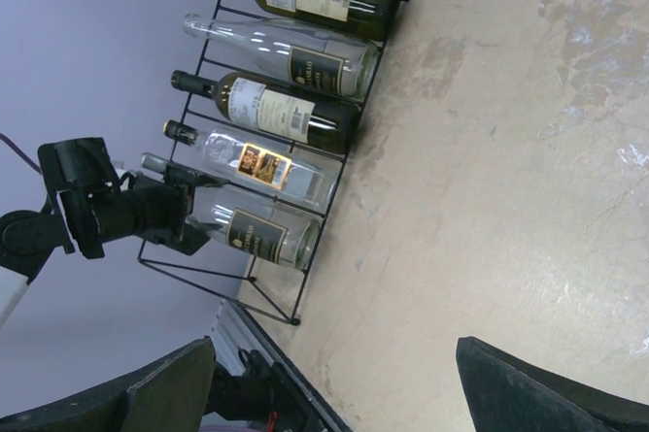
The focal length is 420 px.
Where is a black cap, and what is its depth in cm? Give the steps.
Position in the image: (178, 131)
Edges: (164, 127), (196, 138)
Size in pixels = √((196 - 164)² + (138 - 127)²) = 34 px
Physical size ≈ 5.4 cm
Depth = focal length · physical size / size in pixels = 420 · 5.4 / 34 = 66.7 cm
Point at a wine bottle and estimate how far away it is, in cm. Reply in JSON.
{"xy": [312, 57], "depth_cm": 57.2}
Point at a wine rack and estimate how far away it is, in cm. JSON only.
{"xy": [172, 269], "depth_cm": 82.1}
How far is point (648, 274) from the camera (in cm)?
29.3
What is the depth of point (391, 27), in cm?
60.5
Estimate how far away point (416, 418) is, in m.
0.43
